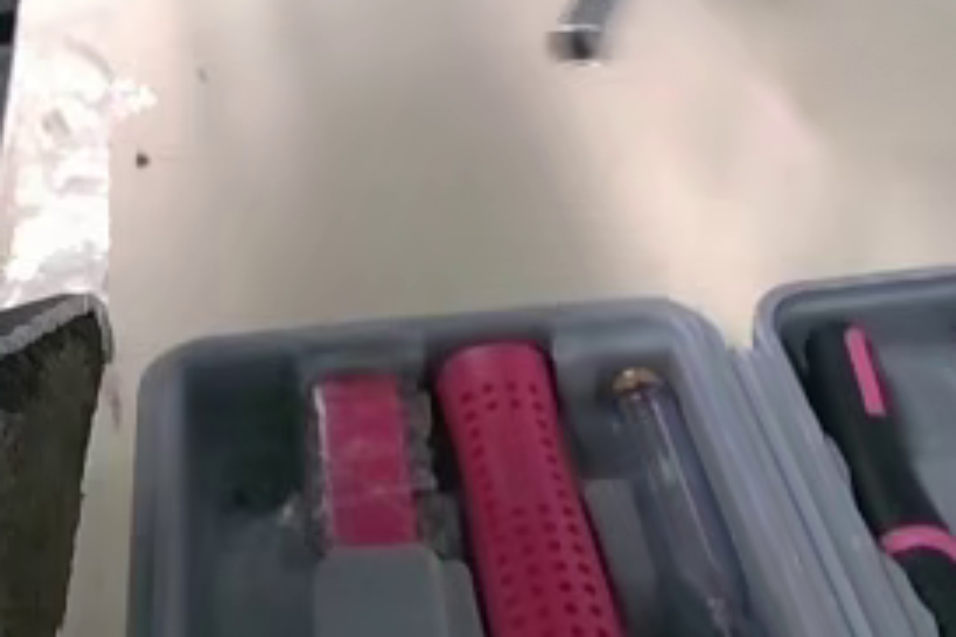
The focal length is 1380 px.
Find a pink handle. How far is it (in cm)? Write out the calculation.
Pixel: (551, 607)
Endpoints: (480, 591), (600, 565)
Span in the image = sqrt((600 - 480)^2 + (591 - 565)^2) = 123 px
True span: about 2.2 cm
Distance from the camera = focal length * true span / span in the image = 1380 * 2.2 / 123 = 24.7 cm
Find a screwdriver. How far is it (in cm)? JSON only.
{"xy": [691, 544], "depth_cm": 25.1}
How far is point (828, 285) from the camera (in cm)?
29.2
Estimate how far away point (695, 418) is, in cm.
27.0
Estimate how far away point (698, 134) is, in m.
0.372
